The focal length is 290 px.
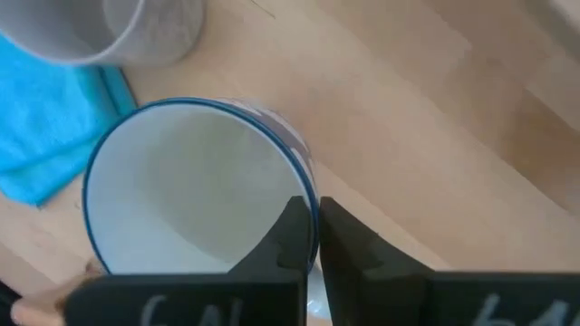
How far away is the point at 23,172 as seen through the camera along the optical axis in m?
0.28

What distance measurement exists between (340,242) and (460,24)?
8.40 inches

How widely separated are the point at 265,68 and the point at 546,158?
22.7cm

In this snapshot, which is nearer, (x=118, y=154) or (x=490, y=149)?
(x=118, y=154)

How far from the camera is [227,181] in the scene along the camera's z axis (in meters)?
0.15

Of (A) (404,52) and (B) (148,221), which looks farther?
(A) (404,52)

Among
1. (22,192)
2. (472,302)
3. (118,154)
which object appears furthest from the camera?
(22,192)

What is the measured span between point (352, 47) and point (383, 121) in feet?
0.20

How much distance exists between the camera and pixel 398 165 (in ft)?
0.78

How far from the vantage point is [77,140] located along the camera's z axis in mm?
260

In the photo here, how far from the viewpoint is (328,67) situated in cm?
23.0

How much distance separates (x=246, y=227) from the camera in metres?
0.15

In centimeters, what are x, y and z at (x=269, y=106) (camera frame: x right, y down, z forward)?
(-1.6, -4.6, 24.3)

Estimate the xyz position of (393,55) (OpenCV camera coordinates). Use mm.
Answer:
(78, -80, 221)

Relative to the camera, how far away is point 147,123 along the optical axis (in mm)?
116

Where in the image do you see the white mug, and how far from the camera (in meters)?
(189, 199), 0.139 meters

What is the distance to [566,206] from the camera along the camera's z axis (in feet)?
0.74

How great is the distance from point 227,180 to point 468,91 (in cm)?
19.0
